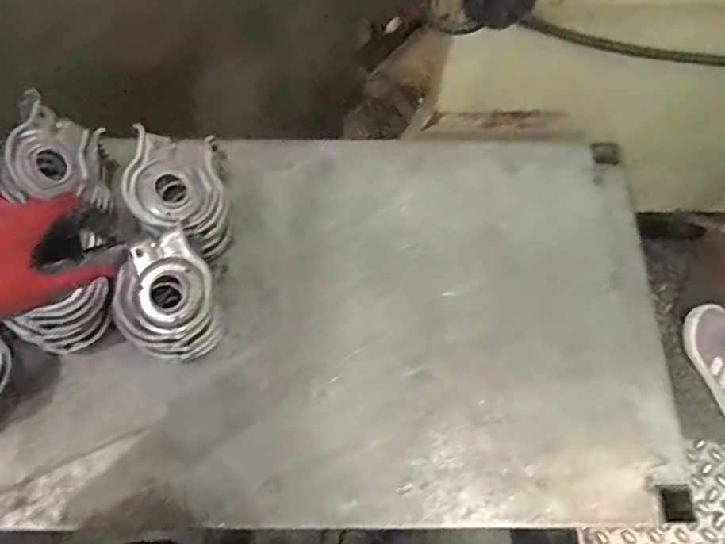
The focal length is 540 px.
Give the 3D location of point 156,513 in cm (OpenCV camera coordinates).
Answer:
(-22.7, 26.6, 59.6)

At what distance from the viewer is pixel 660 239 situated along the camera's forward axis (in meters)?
1.25

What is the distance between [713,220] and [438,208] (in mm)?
784

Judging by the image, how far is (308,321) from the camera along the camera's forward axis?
679mm

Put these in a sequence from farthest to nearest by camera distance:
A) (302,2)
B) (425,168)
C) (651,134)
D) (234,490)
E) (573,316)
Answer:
(302,2)
(651,134)
(425,168)
(573,316)
(234,490)

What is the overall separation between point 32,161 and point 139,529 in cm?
43.5

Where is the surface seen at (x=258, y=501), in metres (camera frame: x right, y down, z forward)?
(-0.113, 0.250, 0.588)

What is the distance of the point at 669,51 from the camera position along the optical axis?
68.2 cm

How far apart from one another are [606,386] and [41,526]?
0.66 meters

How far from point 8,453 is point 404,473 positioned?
45.3 centimetres

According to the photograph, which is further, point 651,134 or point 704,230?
point 704,230

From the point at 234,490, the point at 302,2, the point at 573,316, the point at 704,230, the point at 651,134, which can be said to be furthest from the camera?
the point at 302,2

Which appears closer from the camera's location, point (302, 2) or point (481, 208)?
point (481, 208)

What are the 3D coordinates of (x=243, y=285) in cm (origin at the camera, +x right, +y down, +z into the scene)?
(-15.3, 1.8, 69.2)

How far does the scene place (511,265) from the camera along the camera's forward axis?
699mm

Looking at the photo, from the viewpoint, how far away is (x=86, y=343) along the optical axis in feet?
2.11

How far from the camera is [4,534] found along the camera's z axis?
1.924ft

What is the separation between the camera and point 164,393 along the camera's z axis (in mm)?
641

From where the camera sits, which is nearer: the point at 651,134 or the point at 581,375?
the point at 581,375

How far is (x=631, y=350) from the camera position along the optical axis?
0.66 meters

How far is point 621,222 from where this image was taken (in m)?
0.72

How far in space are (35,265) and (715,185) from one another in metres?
1.10

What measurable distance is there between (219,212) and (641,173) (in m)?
0.75
